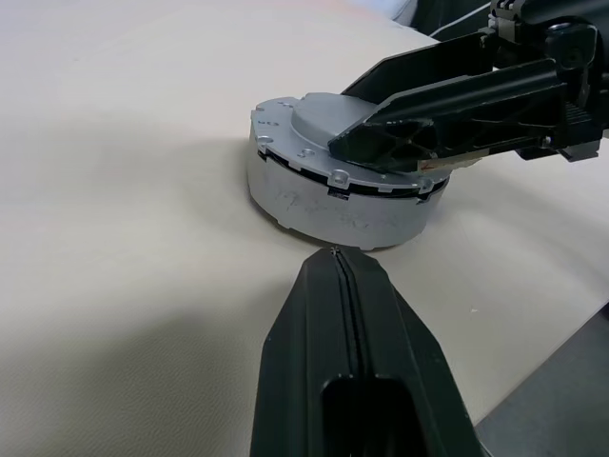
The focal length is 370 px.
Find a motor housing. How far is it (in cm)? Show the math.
Location: (333, 214)
Edges: (248, 149), (443, 192)
Span in pixels = sqrt((443 - 248)^2 + (192 - 149)^2) = 200 px
Physical span ≈ 8.1 cm
Depth = focal length * physical span / span in pixels = 370 * 8.1 / 200 = 15.0 cm
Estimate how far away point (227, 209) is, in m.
0.161
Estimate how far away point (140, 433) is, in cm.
8.9
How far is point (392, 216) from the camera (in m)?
0.142
